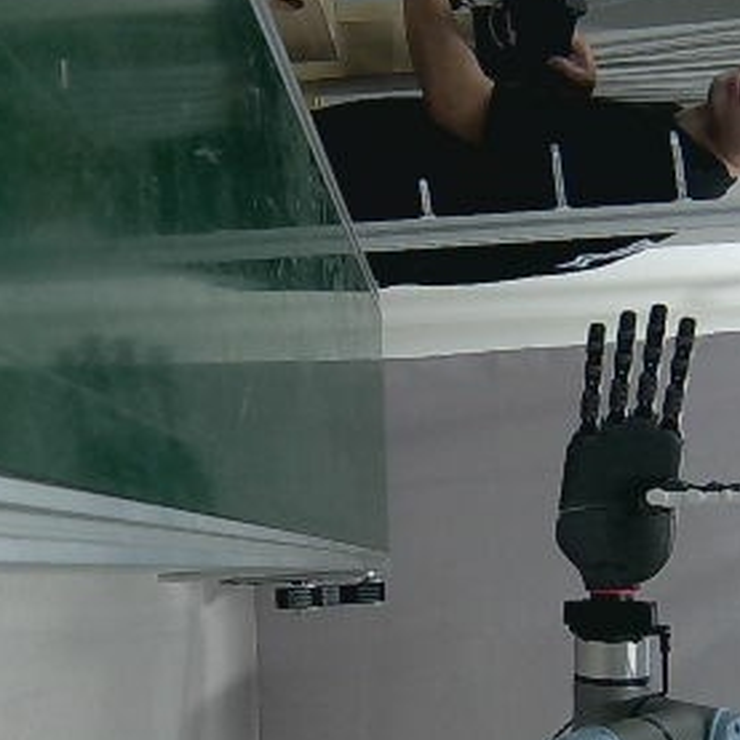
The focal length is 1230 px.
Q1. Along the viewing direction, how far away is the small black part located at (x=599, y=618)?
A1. Approx. 1157 mm.

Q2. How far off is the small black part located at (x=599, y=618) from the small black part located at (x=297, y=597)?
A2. Approx. 300 mm.

